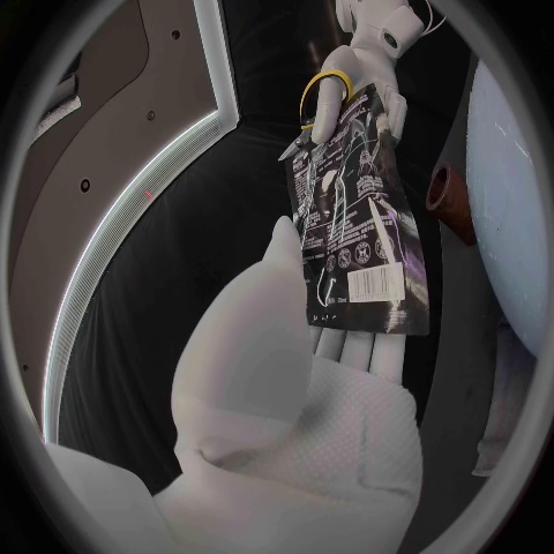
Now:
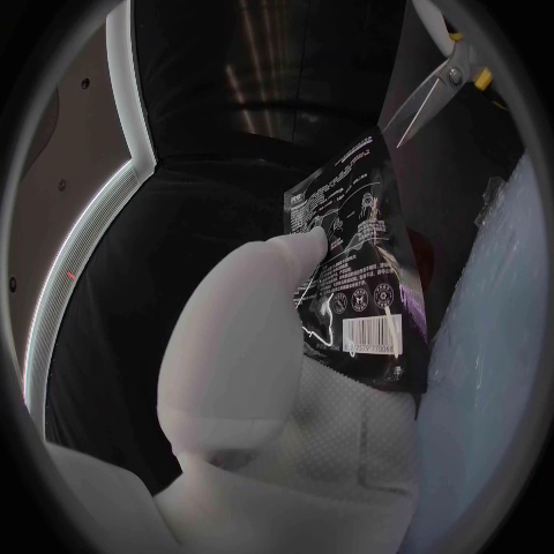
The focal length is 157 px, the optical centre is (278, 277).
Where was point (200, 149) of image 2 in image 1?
[282, 113]
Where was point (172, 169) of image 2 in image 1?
[252, 126]
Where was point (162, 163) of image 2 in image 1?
[244, 120]
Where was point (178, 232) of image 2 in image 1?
[257, 177]
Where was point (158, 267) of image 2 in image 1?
[236, 199]
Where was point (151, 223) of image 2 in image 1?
[232, 166]
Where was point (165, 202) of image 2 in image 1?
[246, 152]
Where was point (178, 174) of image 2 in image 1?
[259, 132]
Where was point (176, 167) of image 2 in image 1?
[257, 126]
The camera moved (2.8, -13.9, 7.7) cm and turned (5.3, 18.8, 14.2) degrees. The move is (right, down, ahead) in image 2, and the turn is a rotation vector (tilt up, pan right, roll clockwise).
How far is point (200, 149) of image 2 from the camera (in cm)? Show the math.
Same point in image 1: (282, 113)
Lens distortion: too large to triangulate
Depth: about 89.3 cm
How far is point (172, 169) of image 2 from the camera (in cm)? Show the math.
Same point in image 1: (252, 126)
Lens distortion: too large to triangulate
Depth: about 97.2 cm
